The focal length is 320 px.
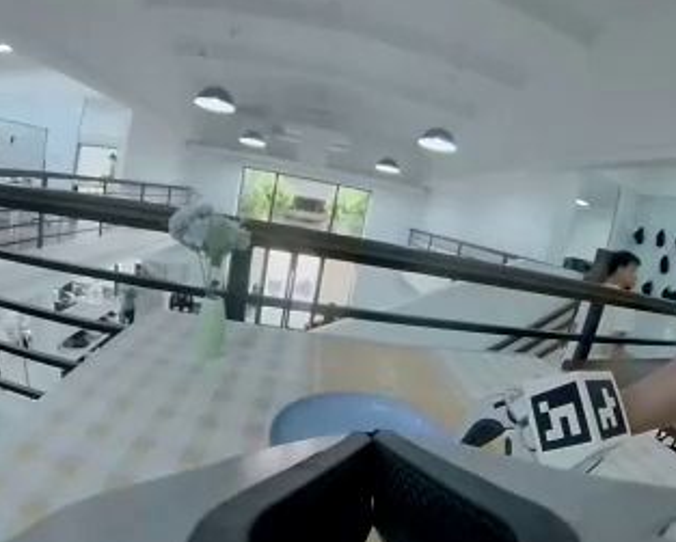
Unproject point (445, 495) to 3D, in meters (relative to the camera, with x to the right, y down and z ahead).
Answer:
(0.025, 0.054, 0.066)

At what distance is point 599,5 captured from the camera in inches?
75.59

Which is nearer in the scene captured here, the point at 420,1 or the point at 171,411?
the point at 171,411

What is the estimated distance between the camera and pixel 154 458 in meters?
0.370

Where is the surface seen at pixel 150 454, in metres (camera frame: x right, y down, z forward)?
(-0.251, 0.240, 0.376)

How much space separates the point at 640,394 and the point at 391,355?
62.9cm

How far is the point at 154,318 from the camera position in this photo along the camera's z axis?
0.773 metres

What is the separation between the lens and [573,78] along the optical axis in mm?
2837

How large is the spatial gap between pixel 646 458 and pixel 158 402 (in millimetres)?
934

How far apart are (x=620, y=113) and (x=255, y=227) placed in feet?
12.144

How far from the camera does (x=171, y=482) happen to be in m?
0.070

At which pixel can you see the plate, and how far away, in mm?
(344,417), 516 mm

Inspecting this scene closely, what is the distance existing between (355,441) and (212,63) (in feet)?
16.380

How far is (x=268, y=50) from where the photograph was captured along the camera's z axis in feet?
12.142

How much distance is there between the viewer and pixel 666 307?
117.5 centimetres

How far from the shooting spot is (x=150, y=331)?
0.705m

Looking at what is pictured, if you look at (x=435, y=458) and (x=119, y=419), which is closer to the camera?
(x=435, y=458)

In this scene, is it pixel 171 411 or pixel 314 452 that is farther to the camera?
pixel 171 411
